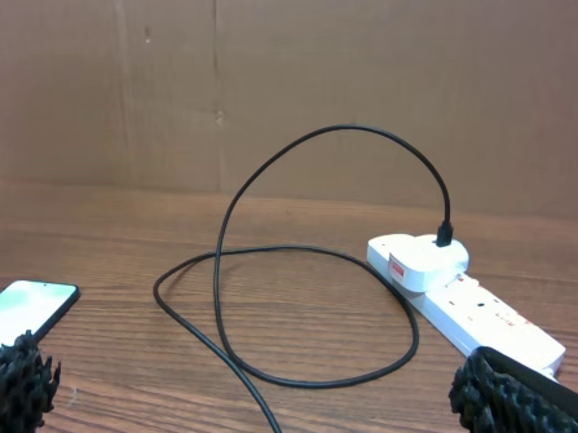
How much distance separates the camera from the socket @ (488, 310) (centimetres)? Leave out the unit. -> 36.9
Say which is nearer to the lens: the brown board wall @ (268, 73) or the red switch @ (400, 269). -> red switch
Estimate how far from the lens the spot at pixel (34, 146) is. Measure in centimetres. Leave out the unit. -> 65.1
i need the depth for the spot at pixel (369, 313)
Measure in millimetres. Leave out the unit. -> 401
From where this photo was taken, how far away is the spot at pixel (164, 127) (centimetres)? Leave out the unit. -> 61.4
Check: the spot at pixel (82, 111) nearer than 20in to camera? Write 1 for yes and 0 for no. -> 0
